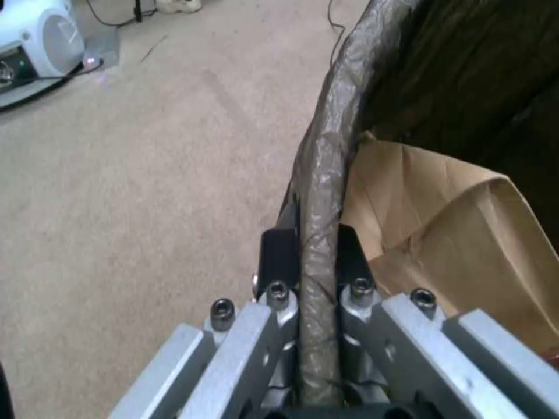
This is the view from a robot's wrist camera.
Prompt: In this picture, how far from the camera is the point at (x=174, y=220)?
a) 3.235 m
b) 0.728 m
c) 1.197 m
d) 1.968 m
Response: b

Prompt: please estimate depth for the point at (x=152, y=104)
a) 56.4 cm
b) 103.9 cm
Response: b

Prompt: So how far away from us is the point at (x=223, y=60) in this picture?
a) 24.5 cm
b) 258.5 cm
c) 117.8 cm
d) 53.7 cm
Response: c

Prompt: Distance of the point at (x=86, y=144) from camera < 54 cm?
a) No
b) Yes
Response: a

